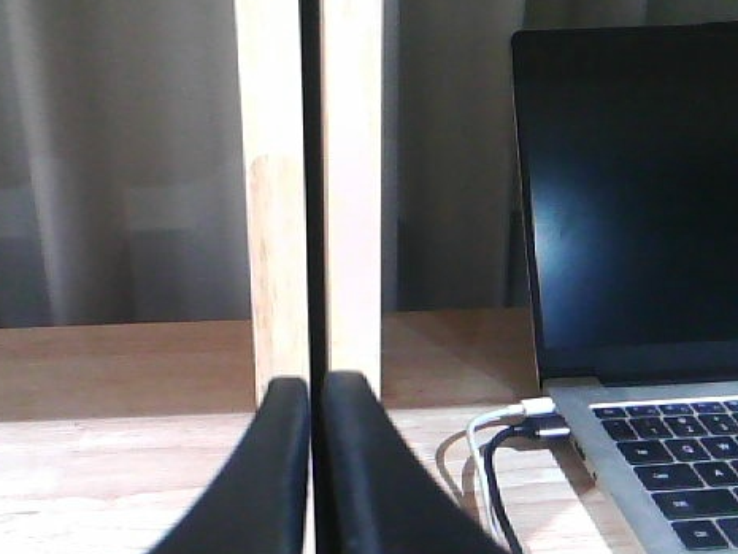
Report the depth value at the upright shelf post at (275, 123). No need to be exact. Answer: 19cm
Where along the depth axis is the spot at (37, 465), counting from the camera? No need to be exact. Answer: 41cm
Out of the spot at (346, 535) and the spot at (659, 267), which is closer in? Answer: the spot at (346, 535)
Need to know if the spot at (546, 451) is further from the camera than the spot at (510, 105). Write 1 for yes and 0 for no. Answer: 0
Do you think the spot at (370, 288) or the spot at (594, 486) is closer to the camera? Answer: the spot at (370, 288)
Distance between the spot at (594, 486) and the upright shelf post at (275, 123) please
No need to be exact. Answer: 29cm
